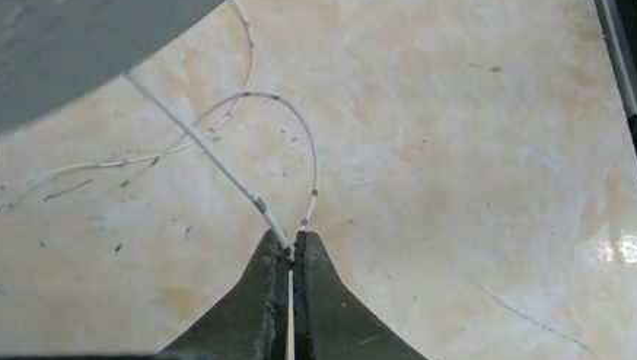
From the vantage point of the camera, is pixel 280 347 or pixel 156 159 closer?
pixel 280 347

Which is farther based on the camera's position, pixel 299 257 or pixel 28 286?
pixel 28 286

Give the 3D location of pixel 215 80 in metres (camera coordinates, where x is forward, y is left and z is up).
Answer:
(0.349, 0.058, 0.055)

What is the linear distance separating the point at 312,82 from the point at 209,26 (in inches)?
2.69

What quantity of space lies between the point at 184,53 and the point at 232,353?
294mm

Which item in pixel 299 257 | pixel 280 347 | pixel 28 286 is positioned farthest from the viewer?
pixel 28 286

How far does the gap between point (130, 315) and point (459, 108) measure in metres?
0.221

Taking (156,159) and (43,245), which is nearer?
(43,245)

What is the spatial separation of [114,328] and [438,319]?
0.160m

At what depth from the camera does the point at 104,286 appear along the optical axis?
0.965 ft

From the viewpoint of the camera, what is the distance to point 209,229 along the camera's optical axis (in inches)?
12.45

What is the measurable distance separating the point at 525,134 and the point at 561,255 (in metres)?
0.075

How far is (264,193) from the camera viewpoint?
33.0cm

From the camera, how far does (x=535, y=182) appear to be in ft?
1.220

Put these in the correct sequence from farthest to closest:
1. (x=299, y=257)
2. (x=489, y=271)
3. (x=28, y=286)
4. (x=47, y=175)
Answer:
(x=489, y=271) → (x=47, y=175) → (x=28, y=286) → (x=299, y=257)

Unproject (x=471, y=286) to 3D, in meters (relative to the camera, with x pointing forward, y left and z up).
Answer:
(0.337, -0.080, -0.056)

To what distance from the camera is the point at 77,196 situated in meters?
0.307

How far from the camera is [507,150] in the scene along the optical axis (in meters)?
0.376

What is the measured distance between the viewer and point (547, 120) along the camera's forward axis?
0.391 metres

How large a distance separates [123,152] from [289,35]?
4.77 inches

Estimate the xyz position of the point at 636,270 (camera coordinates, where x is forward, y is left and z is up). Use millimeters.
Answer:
(364, -180, -51)

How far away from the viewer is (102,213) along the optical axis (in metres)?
0.307

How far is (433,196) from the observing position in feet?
1.157
